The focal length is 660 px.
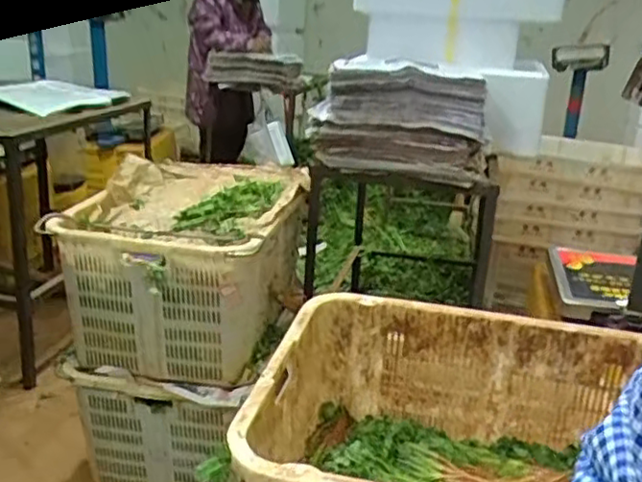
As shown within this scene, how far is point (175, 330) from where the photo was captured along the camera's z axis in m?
1.482

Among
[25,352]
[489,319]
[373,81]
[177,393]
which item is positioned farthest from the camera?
[25,352]

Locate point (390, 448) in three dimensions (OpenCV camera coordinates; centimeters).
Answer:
(12.1, 36.2, 113.8)

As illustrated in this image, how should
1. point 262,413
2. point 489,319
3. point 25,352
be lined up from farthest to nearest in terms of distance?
point 25,352
point 489,319
point 262,413

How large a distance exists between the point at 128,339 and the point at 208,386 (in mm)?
210

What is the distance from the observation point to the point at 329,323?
1.162m

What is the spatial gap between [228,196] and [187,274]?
1.580 feet

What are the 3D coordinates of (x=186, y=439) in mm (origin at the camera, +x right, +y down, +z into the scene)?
(-315, 466, 1567)

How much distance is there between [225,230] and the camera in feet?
5.401

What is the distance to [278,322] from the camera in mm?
1760

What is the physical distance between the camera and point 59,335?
89.72 inches

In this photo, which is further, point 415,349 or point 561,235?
point 561,235

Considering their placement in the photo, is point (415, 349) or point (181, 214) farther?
point (181, 214)

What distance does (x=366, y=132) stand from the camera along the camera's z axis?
1739 millimetres

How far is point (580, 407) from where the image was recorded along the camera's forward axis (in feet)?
3.628

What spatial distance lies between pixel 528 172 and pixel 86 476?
2042 mm

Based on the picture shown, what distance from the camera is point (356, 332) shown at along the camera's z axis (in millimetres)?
1170

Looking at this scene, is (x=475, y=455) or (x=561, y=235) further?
(x=561, y=235)

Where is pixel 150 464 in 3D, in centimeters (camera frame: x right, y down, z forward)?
(-41.1, 53.9, 161.2)

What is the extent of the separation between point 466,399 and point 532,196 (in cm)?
182.6

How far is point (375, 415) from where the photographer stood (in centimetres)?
121.1

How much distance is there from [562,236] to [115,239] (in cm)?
193.7

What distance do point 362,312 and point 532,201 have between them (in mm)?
1878
